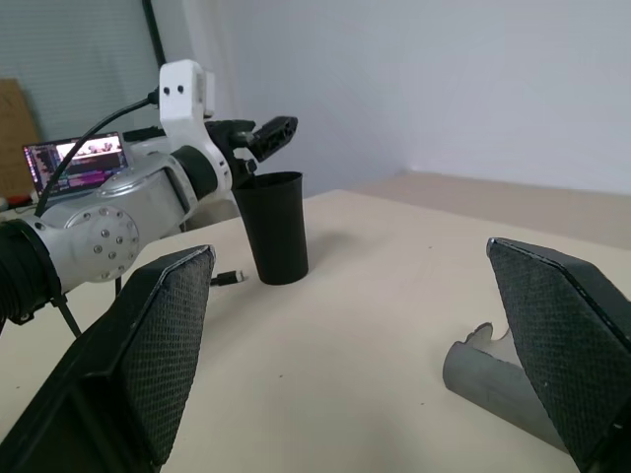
Between the surface at (455, 419) and the surface at (271, 293), how far is it?
(A) 35.0 cm
(B) 16.4 cm
(C) 24.0 cm
(D) 11.3 cm
=> (C)
Which is farther away in this picture, the surface at (36, 230) or the surface at (271, 293)?
(A) the surface at (36, 230)
(B) the surface at (271, 293)
=> (B)
Camera-to-surface at (202, 117) range?
(A) 143.4 cm
(B) 32.7 cm
(C) 68.5 cm
(D) 15.6 cm
=> (B)
Give the 3D distance separating the surface at (36, 230) and the surface at (161, 330).
(A) 95.3 cm
(B) 46.3 cm
(C) 10.9 cm
(D) 22.5 cm
=> (D)
What's the depth to the surface at (224, 158)?
(A) 17.3 cm
(B) 24.2 cm
(C) 47.7 cm
(D) 34.0 cm
=> (D)
Can you tell if the surface at (455, 419) is more than 13 cm away from the camera?
(A) No
(B) Yes
=> (B)
